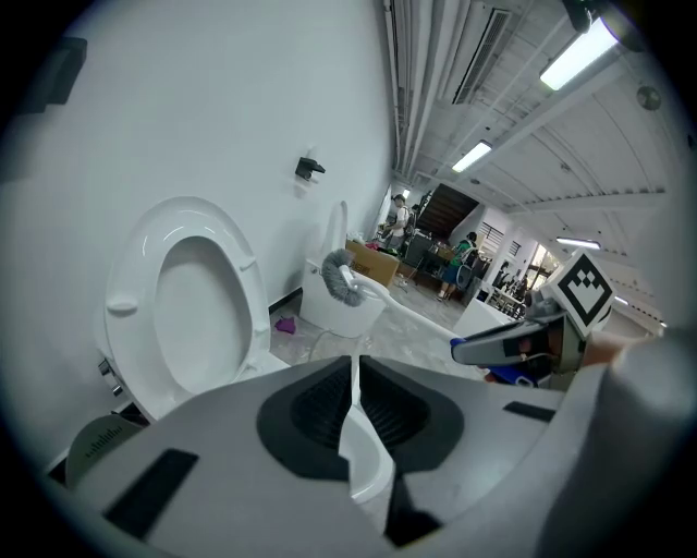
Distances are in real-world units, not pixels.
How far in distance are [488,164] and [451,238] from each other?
281.6 cm

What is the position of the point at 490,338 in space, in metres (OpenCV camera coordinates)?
(0.149, 0.066, 0.141)

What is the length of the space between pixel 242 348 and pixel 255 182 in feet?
2.207

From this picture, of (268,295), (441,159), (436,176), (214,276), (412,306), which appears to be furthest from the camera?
(436,176)

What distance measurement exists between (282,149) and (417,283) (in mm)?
4018

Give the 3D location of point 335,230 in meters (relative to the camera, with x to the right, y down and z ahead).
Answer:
(-0.123, -0.342, 1.168)

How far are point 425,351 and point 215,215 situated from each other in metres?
1.843

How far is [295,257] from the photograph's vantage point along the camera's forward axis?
50.83 inches

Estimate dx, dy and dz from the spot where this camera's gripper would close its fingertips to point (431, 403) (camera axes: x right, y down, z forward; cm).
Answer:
(2.3, -0.4, -5.8)

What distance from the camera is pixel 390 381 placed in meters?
0.073

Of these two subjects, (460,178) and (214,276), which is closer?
(214,276)

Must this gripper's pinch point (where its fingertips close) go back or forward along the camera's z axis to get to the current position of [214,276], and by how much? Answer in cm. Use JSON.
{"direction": "forward", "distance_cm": 18.0}

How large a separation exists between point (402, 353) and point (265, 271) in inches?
51.39

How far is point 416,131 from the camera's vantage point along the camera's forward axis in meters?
2.043

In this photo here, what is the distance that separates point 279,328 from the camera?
1.121 metres

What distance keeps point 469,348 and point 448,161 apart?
4209mm

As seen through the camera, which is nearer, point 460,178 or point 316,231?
point 316,231

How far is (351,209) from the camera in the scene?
6.863 ft

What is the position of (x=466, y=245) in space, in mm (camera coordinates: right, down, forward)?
(2749, -764, 3479)

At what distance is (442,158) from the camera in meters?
2.972

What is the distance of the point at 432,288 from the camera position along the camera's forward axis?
3.982 m

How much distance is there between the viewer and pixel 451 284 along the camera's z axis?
3.685 m

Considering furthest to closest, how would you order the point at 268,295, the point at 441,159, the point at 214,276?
the point at 441,159
the point at 268,295
the point at 214,276

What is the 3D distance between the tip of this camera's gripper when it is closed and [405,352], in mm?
1530

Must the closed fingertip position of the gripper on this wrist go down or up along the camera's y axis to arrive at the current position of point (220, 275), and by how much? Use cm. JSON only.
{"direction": "up", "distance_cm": 5.8}

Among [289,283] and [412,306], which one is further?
[412,306]

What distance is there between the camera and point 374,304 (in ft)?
3.956
